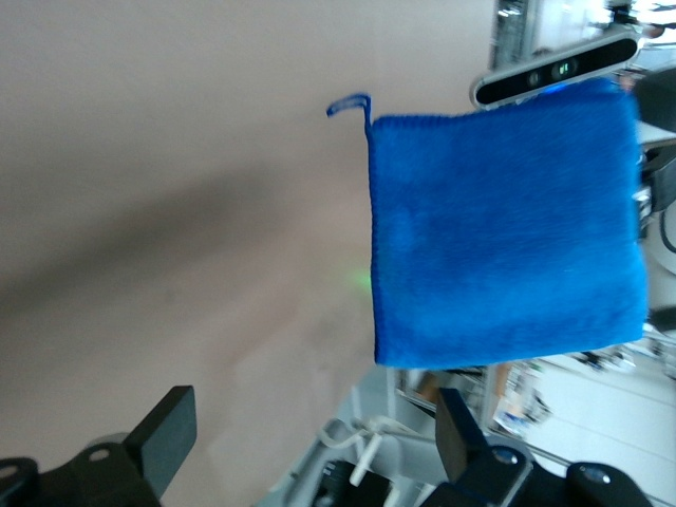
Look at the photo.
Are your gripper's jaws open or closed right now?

The gripper's jaws are open, with a wide gap between them.

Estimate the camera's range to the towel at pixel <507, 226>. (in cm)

roughly 19.5 cm

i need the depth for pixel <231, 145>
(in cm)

roughly 58.7 cm

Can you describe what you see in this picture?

A bright blue cloth with a small loop at one corner is seen between a plain pale surface and a cluttered room, with a silver and black camera bar beside it and two black gripper jaws at the edge of the view.

